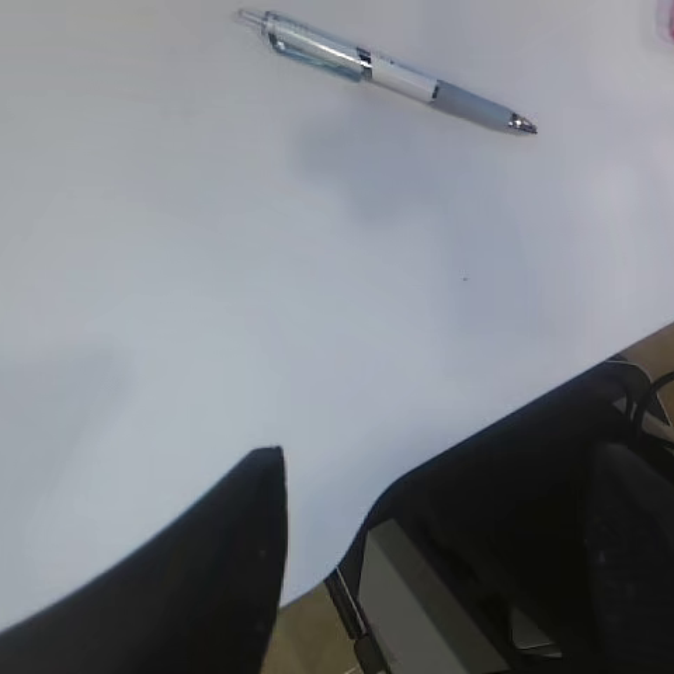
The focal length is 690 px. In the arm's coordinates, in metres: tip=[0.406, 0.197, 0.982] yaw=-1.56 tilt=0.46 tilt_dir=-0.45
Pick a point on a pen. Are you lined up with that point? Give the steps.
Pen: pixel (295, 41)
Going straight down, the gripper lands at: (337, 401)
Gap right in the picture ~ -0.021 m
Gap up in the picture ~ 0.166 m
Picture right, in the arm's axes = (cos(yaw), sin(yaw)) = (cos(-1.56), sin(-1.56)) = (0.011, -1.000)
Picture up, in the arm's axes = (-sin(yaw), cos(yaw)) = (1.000, 0.011)
Move = gap right * picture right + gap up * picture up = -0.021 * (0.011, -1.000) + 0.166 * (1.000, 0.011) = (0.166, 0.023) m
Goal = tip + move = (0.406, 0.197) + (0.166, 0.023) = (0.572, 0.220) m
Length of the move = sqrt(0.166**2 + 0.023**2) = 0.168 m
Lined up (within 0.02 m)? 0.168 >= 0.02, so no
